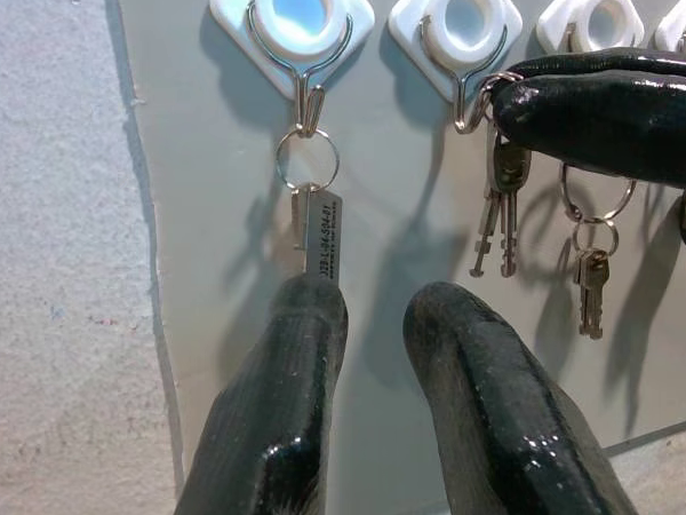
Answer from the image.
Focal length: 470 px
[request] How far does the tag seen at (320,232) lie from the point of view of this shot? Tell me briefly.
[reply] The depth is 161 mm.
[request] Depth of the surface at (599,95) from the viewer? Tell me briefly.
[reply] The camera is 123 mm from the surface at (599,95).
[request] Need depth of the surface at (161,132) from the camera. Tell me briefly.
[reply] About 146 mm.
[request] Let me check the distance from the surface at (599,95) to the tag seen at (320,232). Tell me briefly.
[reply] Around 92 mm.
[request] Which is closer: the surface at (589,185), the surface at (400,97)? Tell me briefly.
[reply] Going with the surface at (400,97).
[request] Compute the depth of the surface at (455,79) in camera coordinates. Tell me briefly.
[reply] The surface at (455,79) sits about 170 mm away.
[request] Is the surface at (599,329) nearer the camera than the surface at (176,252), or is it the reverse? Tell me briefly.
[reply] Looks like the surface at (176,252).
